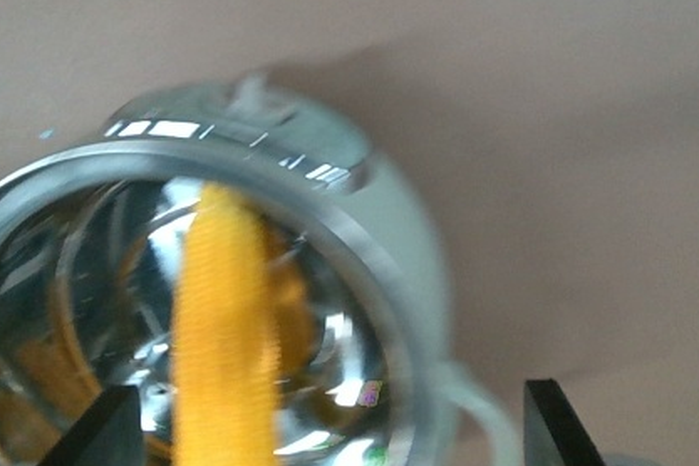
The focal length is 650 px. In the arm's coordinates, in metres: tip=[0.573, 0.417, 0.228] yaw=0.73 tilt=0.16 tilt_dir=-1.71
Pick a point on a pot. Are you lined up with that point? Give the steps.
Pot: at (377, 253)
Spot straight below the gripper: (378, 256)
Offset right in the image ≈ 0.000 m
Offset up in the image ≈ 0.001 m
Image right, in the arm's axes = (cos(yaw), sin(yaw)) = (cos(0.73), sin(0.73)) = (0.745, 0.667)
Image up, in the arm's axes = (-sin(yaw), cos(yaw)) = (-0.667, 0.745)
Move = offset right × image right + offset up × image up = 0.000 × (0.745, 0.667) + 0.001 × (-0.667, 0.745) = (-0.001, 0.001) m
Goal = tip + move = (0.573, 0.417) + (-0.001, 0.001) = (0.572, 0.418) m
Distance to move = √((-0.001)² + 0.001²) = 0.001 m
Lined up (within 0.02 m)? 0.001 < 0.02, so yes
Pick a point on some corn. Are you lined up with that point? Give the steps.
Corn: at (225, 369)
Spot straight below the gripper: (378, 256)
Offset right in the image ≈ -0.075 m
Offset up in the image ≈ -0.067 m
Image right, in the arm's axes = (cos(yaw), sin(yaw)) = (cos(0.73), sin(0.73)) = (0.745, 0.667)
Image up, in the arm's axes = (-sin(yaw), cos(yaw)) = (-0.667, 0.745)
Move = offset right × image right + offset up × image up = -0.075 × (0.745, 0.667) + (-0.067) × (-0.667, 0.745) = (-0.011, -0.100) m
Goal = tip + move = (0.573, 0.417) + (-0.011, -0.100) = (0.562, 0.317) m
Distance to move = √((-0.011)² + (-0.100)²) = 0.101 m
Lined up (within 0.02 m)? 0.101 ≥ 0.02, so no
